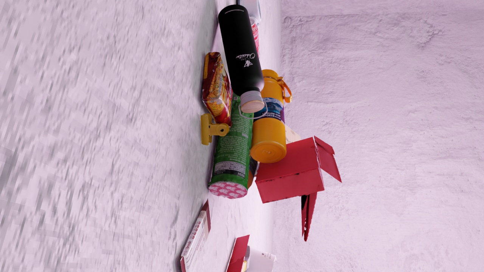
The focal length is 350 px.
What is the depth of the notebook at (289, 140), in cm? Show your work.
Edge pixels: (254, 174), (300, 136)
Physical span across the view ≈ 20.3 cm
Span in the image = √((300 - 254)² + (174 - 136)²) = 60 px
Depth = focal length · physical span / span in the image = 350 · 20.3 / 60 = 118.4 cm
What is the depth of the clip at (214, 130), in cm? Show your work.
Edge pixels: (207, 113), (207, 145)
Physical span across the view ≈ 5.4 cm
Span in the image = 145 - 113 = 32 px
Depth = focal length · physical span / span in the image = 350 · 5.4 / 32 = 59.1 cm
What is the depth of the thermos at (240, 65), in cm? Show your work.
Edge pixels: (231, 5), (253, 113)
Physical span across the view ≈ 20.7 cm
Span in the image = √((253 - 231)² + (113 - 5)²) = 110 px
Depth = focal length · physical span / span in the image = 350 · 20.7 / 110 = 65.9 cm
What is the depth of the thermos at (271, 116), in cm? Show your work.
Edge pixels: (273, 70), (264, 163)
Physical span across the view ≈ 21.1 cm
Span in the image = √((273 - 264)² + (163 - 70)²) = 93 px
Depth = focal length · physical span / span in the image = 350 · 21.1 / 93 = 79.4 cm
